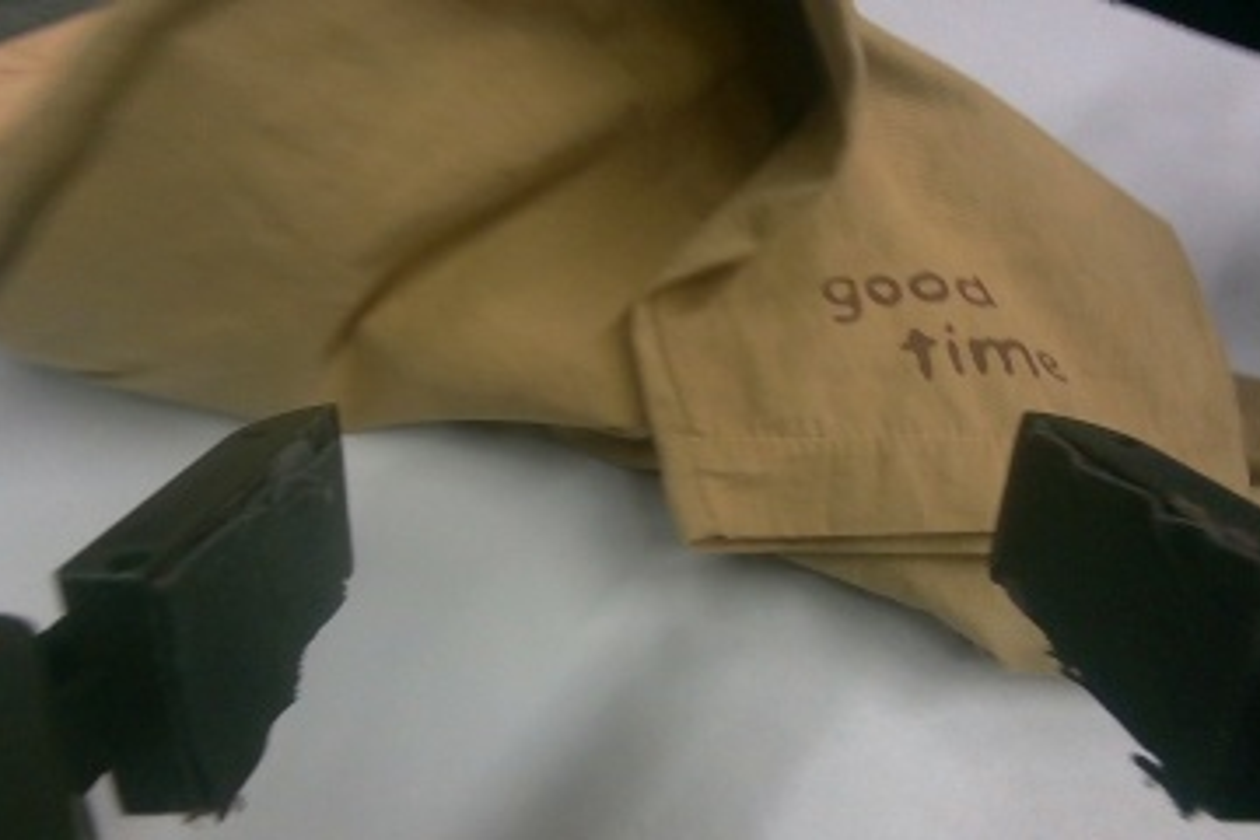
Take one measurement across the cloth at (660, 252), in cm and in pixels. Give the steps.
True size ≈ 25.0 cm
Opposite edges: (75, 70), (1242, 433)
Apparent size = √((1242 - 75)² + (433 - 70)²) = 1222 px
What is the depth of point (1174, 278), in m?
0.189
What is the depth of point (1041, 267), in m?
0.182
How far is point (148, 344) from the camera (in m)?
0.169
